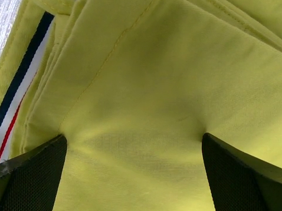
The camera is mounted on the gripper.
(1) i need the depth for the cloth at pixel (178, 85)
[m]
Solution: About 0.138 metres from the camera.
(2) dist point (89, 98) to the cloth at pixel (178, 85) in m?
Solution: 0.052 metres or so.
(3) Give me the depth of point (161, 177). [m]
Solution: Estimated at 0.172 metres.
